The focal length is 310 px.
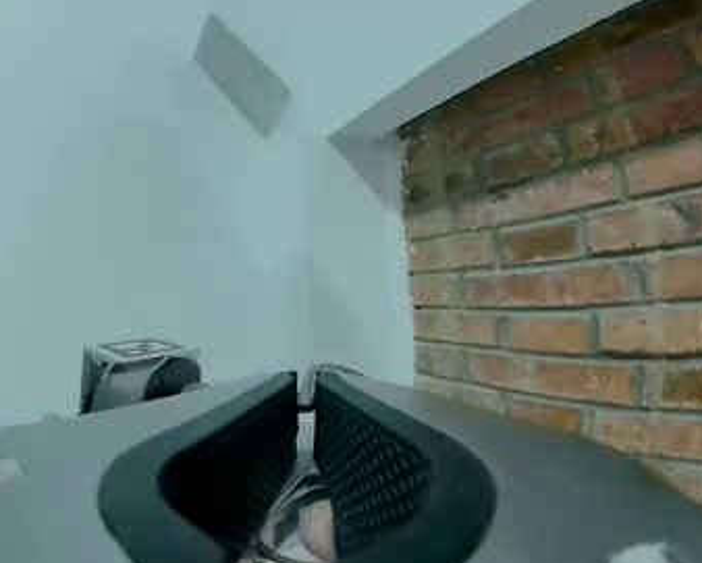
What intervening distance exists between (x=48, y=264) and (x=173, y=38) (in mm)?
508

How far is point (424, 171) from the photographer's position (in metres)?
0.545

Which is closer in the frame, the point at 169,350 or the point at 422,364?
the point at 169,350

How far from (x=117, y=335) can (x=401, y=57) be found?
0.618 m

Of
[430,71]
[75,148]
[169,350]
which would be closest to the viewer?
[169,350]

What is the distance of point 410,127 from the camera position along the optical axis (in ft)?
1.840

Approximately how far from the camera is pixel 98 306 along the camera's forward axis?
43.3 centimetres

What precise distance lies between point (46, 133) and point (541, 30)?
2.484ft

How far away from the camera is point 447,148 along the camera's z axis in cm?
49.9

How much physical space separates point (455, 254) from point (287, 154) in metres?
0.341

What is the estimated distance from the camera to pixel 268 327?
1.881 feet

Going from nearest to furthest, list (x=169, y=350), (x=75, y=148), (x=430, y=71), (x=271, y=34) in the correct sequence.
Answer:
1. (x=169, y=350)
2. (x=430, y=71)
3. (x=75, y=148)
4. (x=271, y=34)

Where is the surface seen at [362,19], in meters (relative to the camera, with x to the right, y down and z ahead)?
(0.028, -0.403, 0.387)

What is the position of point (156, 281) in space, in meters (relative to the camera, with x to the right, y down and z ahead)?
(-0.330, 0.010, 0.481)

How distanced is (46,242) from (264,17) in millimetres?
569

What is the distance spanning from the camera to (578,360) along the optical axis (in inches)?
14.32

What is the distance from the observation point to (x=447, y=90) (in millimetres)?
394

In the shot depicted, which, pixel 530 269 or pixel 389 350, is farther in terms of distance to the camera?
pixel 389 350

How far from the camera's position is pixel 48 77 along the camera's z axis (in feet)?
1.112

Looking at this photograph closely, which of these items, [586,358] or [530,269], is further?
[530,269]

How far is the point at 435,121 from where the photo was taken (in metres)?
0.512

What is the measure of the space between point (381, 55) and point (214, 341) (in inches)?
21.32

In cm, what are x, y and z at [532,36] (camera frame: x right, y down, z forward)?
(21.9, -26.7, 27.0)
